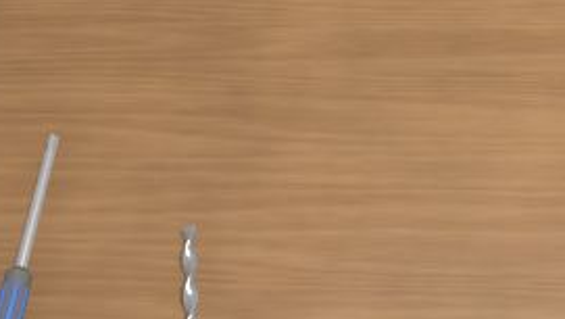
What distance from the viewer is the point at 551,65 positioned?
0.421 m

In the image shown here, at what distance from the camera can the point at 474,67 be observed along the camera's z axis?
0.421 meters

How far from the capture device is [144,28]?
0.438 metres

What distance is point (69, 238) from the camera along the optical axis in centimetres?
36.5

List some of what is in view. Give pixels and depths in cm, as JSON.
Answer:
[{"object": "screwdriver", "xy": [17, 280], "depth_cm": 34.0}]

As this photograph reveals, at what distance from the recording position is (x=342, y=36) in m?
0.433
